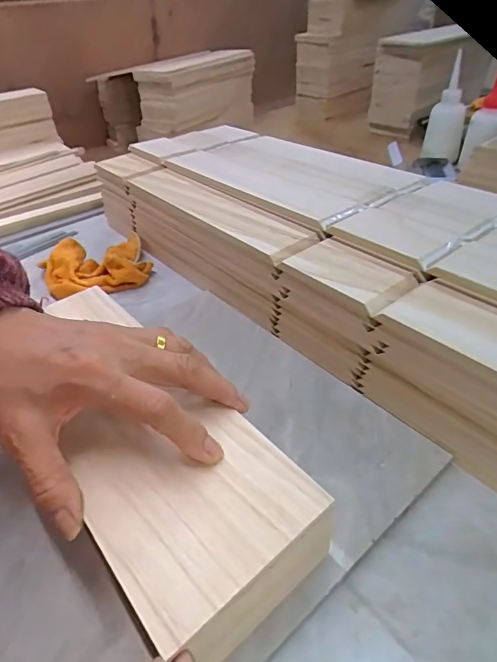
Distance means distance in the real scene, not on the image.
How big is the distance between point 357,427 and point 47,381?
21.9 centimetres

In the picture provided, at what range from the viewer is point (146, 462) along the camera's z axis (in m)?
0.238

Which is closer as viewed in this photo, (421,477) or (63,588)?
(63,588)

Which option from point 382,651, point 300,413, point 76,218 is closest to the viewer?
point 382,651

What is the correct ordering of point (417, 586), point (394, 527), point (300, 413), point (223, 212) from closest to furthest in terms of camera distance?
point (417, 586) → point (394, 527) → point (300, 413) → point (223, 212)

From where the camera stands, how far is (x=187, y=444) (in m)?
0.224

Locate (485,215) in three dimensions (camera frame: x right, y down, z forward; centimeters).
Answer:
(21.0, -10.3, 37.6)

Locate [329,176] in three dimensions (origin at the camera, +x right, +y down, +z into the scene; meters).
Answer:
(0.091, -0.174, 0.477)

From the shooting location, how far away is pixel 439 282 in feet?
1.015

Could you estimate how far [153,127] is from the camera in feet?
2.986

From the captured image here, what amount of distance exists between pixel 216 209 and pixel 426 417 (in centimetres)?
28.4

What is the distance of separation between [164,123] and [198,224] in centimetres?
53.8

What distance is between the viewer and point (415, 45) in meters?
0.840

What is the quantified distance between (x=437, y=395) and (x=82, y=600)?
9.89 inches

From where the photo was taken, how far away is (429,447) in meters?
0.304

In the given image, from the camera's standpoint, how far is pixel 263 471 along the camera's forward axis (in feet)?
0.749

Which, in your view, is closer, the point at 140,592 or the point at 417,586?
the point at 140,592

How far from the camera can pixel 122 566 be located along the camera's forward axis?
0.196m

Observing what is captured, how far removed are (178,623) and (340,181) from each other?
422 millimetres

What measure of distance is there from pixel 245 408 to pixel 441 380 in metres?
0.128

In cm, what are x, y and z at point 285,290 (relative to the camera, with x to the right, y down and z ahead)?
(3.2, -3.5, 36.5)

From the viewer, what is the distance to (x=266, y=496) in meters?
0.218

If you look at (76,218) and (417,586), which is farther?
(76,218)
